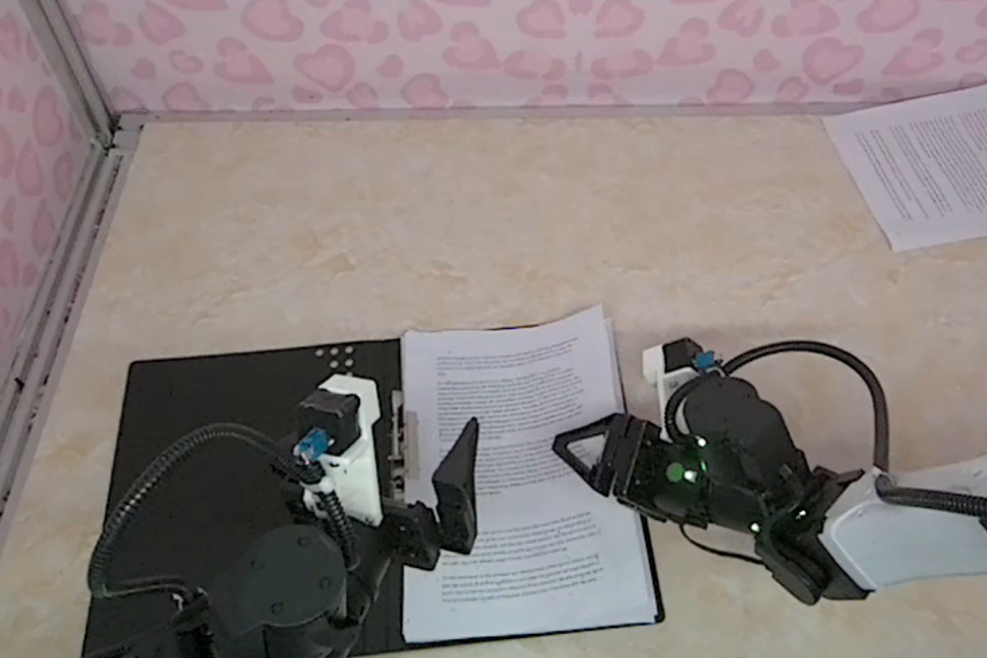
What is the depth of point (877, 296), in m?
1.066
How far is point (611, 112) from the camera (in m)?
1.251
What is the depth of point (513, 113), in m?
1.249
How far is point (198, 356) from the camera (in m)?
1.026
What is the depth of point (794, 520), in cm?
71.1
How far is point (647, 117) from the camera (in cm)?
123.3
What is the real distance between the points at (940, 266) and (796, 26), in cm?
32.1
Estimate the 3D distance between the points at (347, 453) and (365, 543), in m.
0.069
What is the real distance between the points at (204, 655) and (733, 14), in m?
0.868
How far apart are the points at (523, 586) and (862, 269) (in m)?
0.501
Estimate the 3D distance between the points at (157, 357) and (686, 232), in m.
0.578
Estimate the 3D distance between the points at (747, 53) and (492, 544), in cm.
65.0
